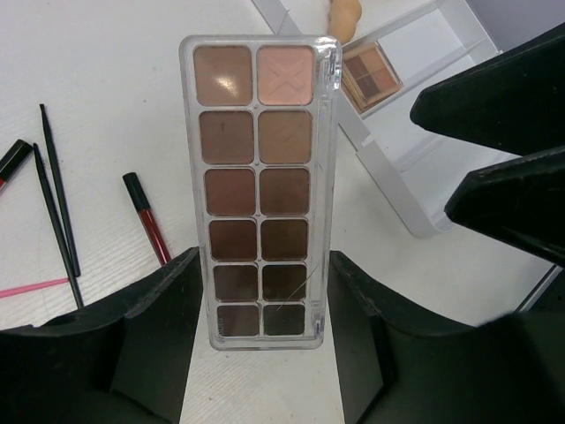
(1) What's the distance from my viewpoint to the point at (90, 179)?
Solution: 32.1 cm
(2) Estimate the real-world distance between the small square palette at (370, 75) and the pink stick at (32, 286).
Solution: 41.3 cm
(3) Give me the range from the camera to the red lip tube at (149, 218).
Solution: 32.1 cm
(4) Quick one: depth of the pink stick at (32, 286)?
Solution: 29.1 cm
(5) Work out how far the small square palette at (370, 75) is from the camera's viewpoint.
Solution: 41.3 cm
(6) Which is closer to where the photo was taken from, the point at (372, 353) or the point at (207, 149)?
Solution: The point at (372, 353)
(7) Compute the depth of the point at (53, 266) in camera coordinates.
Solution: 29.9 cm
